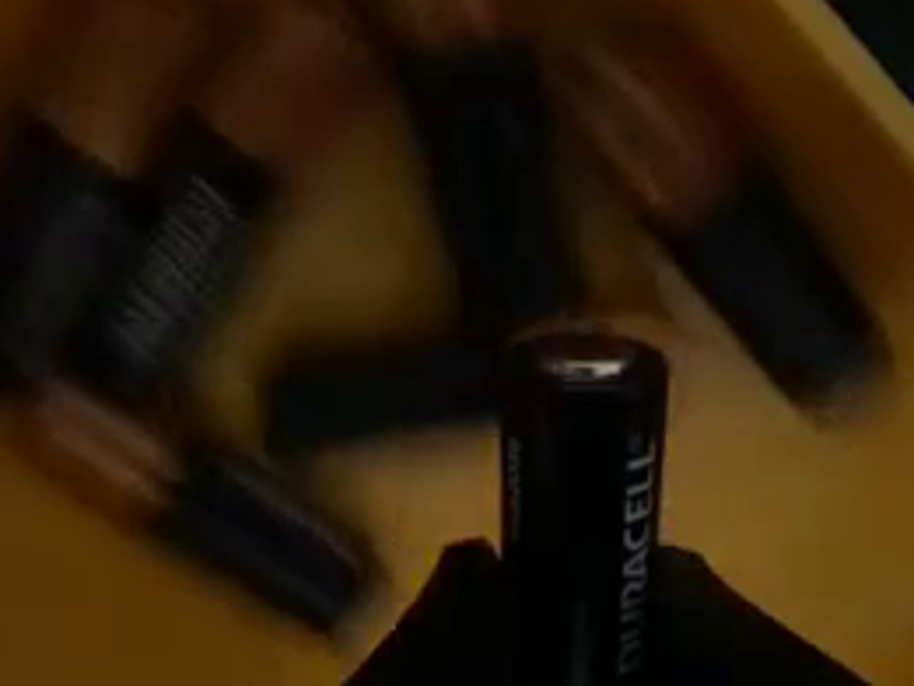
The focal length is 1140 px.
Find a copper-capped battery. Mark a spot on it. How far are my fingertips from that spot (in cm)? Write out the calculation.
Where the fingertips would meet: at (565, 600), depth ≈ 11.0 cm
Copper-capped battery: at (586, 376), depth ≈ 8.2 cm
Ahead = object depth - fingertip depth = 8.2 - 11.0 = -2.8 cm
Right of the fingertips ≈ -0.1 cm
Down from the fingertips ≈ -2.1 cm
Straight-line distance = √(ahead² + right² + down²) = √((-2.8)² + (-0.1)² + (-2.1)²) = 3.5 cm
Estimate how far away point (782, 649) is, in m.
0.082
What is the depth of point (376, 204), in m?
0.125
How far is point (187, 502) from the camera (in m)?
0.132
